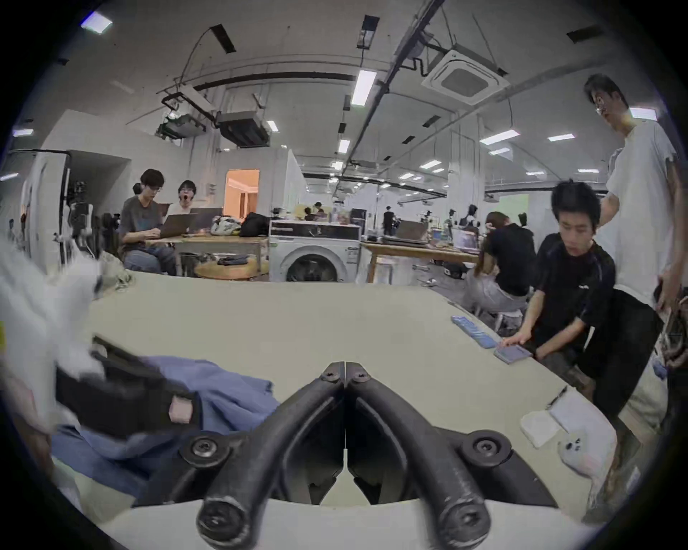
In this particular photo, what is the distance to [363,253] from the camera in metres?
1.399

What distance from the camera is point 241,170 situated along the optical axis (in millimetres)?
5118

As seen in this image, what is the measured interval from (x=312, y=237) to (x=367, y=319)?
770 millimetres

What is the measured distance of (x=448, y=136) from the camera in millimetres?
5097

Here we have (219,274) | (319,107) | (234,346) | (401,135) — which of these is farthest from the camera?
(401,135)

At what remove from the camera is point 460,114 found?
4317 millimetres

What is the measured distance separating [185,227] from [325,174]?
6.754 metres

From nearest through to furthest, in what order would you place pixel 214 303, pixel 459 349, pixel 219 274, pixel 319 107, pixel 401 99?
pixel 459 349
pixel 214 303
pixel 219 274
pixel 401 99
pixel 319 107

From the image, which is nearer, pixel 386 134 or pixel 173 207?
pixel 173 207

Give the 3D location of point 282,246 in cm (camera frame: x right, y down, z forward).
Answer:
(-38.7, -18.2, 124.2)

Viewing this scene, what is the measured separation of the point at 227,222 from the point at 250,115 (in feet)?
14.229

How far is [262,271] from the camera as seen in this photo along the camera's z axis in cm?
144.6

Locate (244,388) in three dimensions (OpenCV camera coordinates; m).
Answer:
(-0.166, 0.190, 0.282)

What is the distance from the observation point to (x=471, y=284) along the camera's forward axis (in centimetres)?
129.3

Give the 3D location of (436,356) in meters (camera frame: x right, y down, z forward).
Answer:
(0.233, 0.204, 0.453)

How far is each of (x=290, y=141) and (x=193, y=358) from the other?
7930 mm

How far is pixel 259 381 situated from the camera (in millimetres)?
299

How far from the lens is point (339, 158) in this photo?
677.4 centimetres

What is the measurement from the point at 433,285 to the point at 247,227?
2.803m

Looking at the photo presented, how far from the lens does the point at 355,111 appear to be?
17.719 feet

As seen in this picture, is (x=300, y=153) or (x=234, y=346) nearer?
(x=234, y=346)

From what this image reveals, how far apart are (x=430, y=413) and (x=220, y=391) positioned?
1.185 ft
